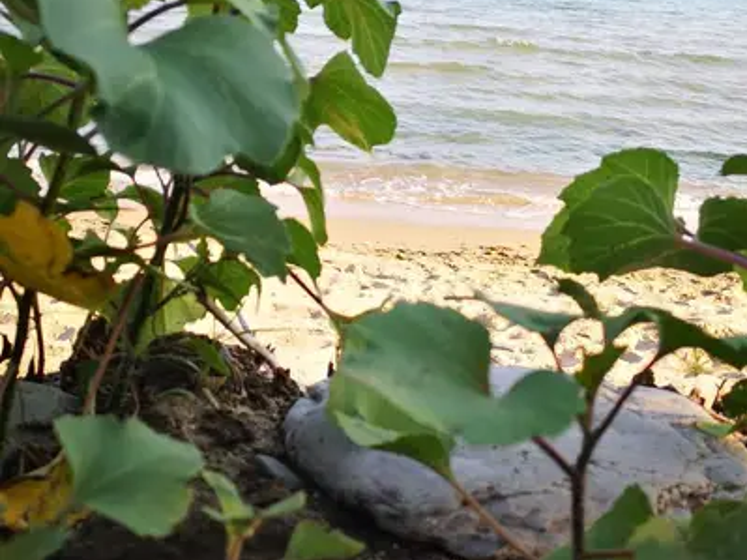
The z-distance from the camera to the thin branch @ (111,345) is 58 cm.
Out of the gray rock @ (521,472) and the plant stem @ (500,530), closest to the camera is the plant stem.
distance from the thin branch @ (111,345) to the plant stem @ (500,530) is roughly 16 cm
